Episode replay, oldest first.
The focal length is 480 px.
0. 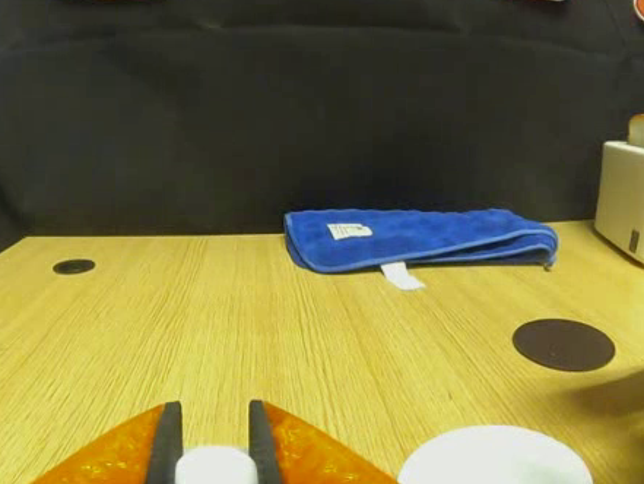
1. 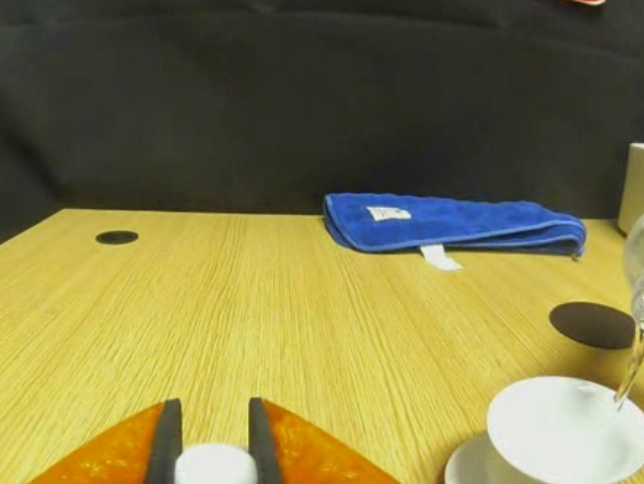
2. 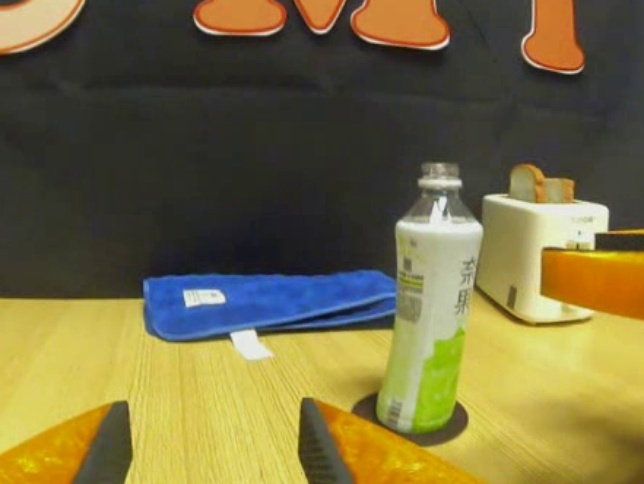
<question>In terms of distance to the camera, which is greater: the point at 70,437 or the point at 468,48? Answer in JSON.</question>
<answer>{"value": "point at 468,48"}</answer>
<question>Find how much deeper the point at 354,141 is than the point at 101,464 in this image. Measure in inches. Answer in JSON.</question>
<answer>{"value_in": 21.4}</answer>
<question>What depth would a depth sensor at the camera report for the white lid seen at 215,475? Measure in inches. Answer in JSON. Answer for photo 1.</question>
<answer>{"value_in": 4.0}</answer>
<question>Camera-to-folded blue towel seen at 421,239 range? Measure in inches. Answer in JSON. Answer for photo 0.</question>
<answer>{"value_in": 24.0}</answer>
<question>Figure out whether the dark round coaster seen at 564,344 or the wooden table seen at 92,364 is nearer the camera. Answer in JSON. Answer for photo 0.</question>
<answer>{"value": "wooden table"}</answer>
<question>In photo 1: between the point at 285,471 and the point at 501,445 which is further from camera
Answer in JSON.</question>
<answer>{"value": "point at 501,445"}</answer>
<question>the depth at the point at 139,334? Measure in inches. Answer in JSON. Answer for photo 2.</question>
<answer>{"value_in": 20.5}</answer>
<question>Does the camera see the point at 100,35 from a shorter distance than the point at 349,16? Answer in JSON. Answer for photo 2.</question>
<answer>{"value": true}</answer>
